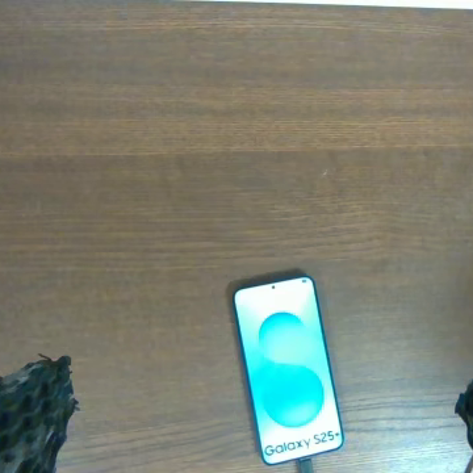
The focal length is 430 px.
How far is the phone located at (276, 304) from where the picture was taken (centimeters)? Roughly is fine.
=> 38 cm
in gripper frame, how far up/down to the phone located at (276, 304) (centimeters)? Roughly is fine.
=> 15 cm down
